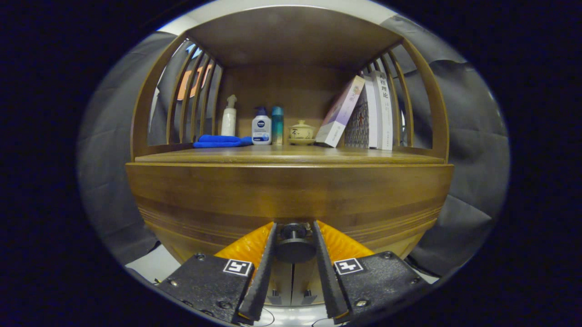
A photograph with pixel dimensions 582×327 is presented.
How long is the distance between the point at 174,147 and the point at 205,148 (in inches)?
3.19

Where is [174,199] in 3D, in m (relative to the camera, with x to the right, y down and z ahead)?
(-0.153, 0.049, 0.133)

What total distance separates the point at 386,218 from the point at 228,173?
7.83 inches

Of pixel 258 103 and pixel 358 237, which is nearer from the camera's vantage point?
pixel 358 237

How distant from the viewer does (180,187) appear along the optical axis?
13.1 centimetres

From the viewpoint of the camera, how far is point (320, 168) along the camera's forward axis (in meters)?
0.135

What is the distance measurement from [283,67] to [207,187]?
54.5 cm

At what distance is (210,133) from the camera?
430 millimetres

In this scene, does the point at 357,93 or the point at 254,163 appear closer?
the point at 254,163

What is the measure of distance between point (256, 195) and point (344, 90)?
0.402 m

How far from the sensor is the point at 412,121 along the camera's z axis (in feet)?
0.797

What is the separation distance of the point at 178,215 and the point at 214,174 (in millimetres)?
102

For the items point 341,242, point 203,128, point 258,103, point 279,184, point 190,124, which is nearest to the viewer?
point 341,242

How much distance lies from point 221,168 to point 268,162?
4.7 cm

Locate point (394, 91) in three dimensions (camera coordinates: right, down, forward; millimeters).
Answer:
(272, -234, 273)

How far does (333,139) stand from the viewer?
1.052ft

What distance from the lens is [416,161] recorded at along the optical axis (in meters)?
0.143

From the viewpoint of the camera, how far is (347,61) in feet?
1.206

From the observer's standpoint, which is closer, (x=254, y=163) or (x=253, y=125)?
(x=254, y=163)

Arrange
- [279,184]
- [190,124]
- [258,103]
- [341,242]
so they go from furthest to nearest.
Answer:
[258,103]
[190,124]
[279,184]
[341,242]

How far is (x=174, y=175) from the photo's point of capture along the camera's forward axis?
128 mm

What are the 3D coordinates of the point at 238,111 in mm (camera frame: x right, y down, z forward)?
(-196, -215, 451)

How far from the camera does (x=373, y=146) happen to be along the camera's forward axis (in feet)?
1.097
